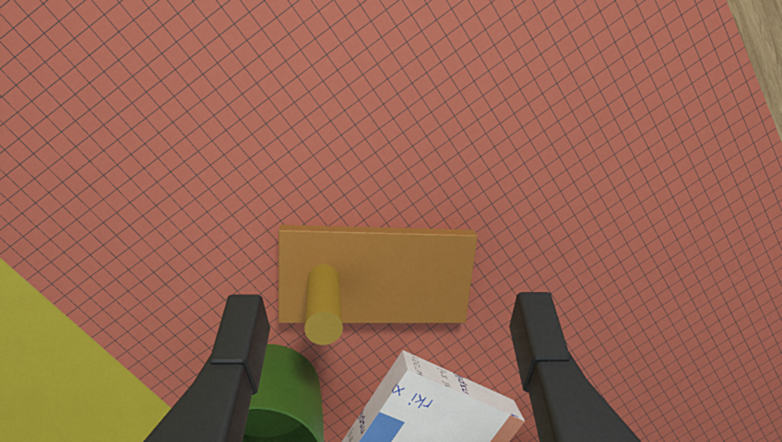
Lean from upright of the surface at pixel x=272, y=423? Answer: 90 deg
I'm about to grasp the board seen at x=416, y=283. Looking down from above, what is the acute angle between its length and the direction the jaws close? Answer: 5 deg
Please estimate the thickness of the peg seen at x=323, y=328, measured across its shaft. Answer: 1.6 centimeters
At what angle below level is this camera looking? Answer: 69 deg
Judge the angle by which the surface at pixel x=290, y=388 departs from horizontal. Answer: 89 deg
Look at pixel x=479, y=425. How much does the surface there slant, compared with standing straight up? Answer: 90 deg
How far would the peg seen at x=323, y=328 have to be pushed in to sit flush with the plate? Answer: 4.9 centimeters
